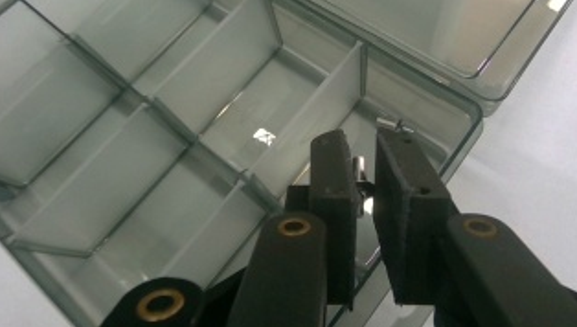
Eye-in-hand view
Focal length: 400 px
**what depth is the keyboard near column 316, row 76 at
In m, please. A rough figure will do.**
Not in frame

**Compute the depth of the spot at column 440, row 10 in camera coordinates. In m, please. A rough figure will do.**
0.18 meters

